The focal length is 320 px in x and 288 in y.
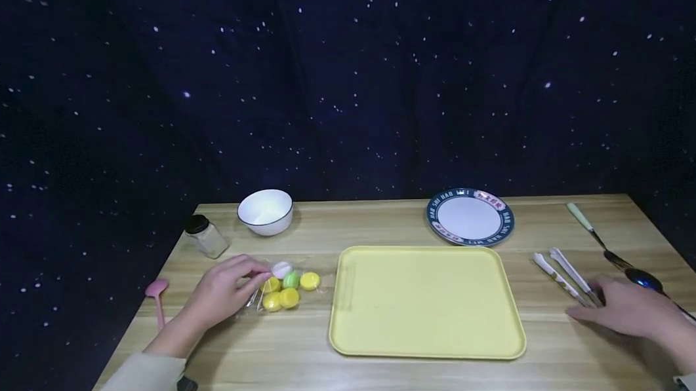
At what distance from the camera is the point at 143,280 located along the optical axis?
0.62m

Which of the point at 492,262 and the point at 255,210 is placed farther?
the point at 255,210

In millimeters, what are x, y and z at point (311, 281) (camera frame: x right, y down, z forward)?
(-66, 173, 590)

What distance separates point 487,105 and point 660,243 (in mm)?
443

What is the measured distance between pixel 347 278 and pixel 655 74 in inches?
23.69

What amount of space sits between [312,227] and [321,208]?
0.07 m

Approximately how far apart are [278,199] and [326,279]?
21.3cm

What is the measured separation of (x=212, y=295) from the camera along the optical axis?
48.5 centimetres

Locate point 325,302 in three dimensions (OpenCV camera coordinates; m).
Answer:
(-0.040, 0.211, 0.574)

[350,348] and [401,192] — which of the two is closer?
[350,348]

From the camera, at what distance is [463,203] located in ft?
2.31

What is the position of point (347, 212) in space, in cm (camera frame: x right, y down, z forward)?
(-0.1, 4.5, 74.0)

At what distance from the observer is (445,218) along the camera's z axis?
0.68 meters

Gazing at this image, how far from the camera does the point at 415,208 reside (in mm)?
709

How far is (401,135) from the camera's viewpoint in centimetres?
61.4

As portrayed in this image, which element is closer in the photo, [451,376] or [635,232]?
[451,376]

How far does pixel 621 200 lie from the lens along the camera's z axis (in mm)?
678

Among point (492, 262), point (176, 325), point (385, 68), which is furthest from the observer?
point (492, 262)

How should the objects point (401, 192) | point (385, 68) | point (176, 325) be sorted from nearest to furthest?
point (176, 325)
point (385, 68)
point (401, 192)

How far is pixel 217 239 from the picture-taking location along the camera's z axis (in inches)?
25.86

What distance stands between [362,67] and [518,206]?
476mm

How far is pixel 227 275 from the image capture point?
504 millimetres

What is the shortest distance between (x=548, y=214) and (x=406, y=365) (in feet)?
1.50
